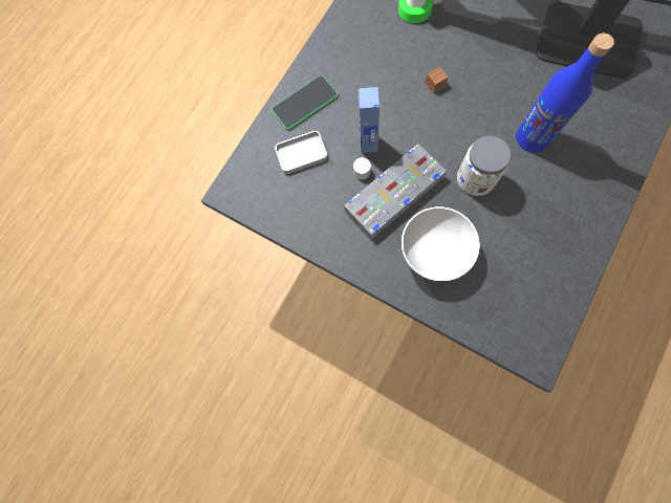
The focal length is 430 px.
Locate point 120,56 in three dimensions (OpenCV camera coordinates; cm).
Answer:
(-94.5, -85.7, 187.2)

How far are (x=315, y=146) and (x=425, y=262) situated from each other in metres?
0.371

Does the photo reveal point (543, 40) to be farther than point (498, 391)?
No

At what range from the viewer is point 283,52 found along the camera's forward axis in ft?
5.947

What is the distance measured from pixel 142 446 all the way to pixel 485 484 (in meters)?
1.144

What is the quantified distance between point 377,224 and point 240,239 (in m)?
0.843

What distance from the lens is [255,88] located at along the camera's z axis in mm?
1779

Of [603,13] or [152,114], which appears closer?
[603,13]

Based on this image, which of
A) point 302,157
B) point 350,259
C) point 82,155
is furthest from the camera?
point 82,155

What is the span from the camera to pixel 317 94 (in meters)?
1.026

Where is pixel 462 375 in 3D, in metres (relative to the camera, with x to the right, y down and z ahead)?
(0.429, 0.418, 1.438)

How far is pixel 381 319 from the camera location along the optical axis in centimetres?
150.5

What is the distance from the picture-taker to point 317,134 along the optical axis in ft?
3.289

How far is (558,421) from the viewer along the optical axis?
138.1cm

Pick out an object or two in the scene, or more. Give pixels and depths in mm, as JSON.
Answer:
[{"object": "monitor", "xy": [579, 30], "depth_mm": 1013}, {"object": "tray", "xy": [301, 152], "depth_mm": 997}, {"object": "cylinder", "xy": [362, 168], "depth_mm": 944}, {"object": "bowl", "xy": [440, 243], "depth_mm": 917}]

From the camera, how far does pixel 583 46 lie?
3.291 ft

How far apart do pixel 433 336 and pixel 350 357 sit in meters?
0.296

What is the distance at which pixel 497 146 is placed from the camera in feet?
2.749
